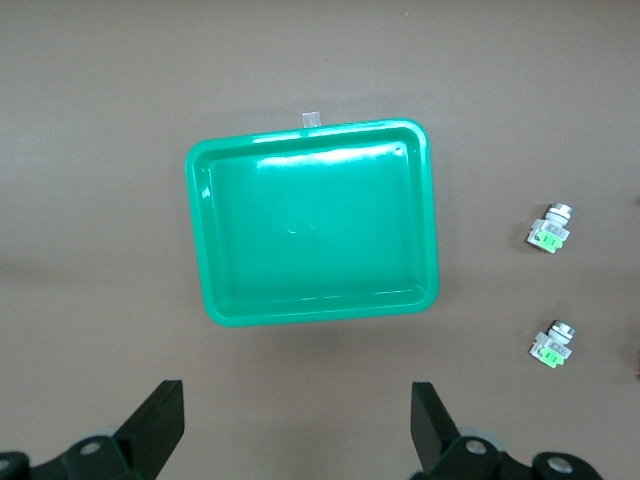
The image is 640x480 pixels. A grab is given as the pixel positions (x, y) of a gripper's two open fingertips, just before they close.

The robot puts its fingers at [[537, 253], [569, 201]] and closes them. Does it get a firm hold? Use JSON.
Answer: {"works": true}

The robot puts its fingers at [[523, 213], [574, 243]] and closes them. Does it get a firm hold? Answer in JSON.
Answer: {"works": true}

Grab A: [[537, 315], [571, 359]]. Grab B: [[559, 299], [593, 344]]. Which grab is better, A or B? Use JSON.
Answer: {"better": "A", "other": "misses"}

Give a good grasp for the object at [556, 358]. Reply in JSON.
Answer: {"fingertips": [[546, 367], [556, 313]]}

